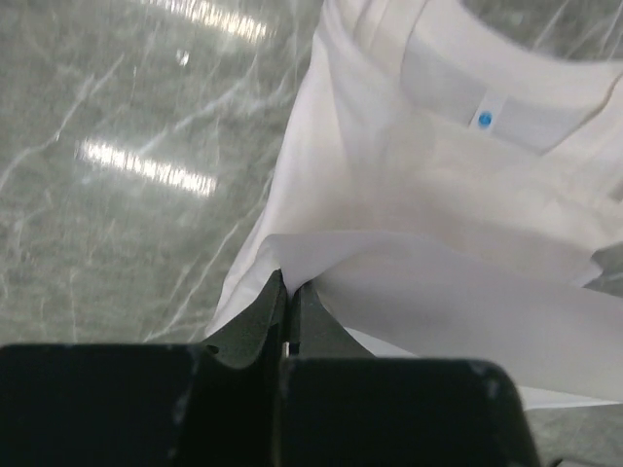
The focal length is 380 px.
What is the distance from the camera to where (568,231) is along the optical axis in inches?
10.99

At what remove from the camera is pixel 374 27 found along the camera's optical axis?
22.1 cm

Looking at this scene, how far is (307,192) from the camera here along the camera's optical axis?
0.791 feet

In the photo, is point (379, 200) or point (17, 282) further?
point (17, 282)

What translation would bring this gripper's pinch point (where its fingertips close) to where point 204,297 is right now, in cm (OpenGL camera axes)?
(-7.5, -2.9, -14.4)

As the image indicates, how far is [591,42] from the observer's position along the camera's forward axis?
0.760 ft

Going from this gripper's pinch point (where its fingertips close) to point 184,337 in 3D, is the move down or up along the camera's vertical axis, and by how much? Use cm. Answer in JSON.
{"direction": "down", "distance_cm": 6.4}

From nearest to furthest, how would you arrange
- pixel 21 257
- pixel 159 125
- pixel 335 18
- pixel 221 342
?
pixel 221 342, pixel 335 18, pixel 159 125, pixel 21 257

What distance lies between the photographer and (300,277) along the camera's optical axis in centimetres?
13.5

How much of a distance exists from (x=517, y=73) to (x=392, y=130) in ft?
0.29

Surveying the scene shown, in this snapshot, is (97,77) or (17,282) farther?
(17,282)

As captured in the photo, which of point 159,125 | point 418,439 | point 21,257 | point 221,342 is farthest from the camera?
point 21,257

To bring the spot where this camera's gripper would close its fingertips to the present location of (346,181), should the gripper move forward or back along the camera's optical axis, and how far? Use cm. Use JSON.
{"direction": "forward", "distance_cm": 8.9}

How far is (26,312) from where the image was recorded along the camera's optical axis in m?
0.29

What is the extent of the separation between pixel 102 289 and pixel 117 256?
0.106 feet

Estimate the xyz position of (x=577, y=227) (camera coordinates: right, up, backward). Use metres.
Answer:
(0.198, 0.007, -0.279)

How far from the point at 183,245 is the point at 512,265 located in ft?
0.80

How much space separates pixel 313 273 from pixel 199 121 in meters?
0.15

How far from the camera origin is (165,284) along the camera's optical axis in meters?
0.29

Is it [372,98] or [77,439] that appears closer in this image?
[77,439]

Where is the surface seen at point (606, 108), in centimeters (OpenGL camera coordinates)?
(19.6, 8.4, -24.9)

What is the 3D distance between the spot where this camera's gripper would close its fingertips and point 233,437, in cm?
9.5

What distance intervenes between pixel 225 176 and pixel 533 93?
0.21m

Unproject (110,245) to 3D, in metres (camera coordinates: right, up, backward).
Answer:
(-0.142, -0.007, -0.270)

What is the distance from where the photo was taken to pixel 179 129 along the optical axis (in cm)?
23.9

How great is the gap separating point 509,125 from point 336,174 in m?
0.12

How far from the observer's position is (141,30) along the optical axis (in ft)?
0.70
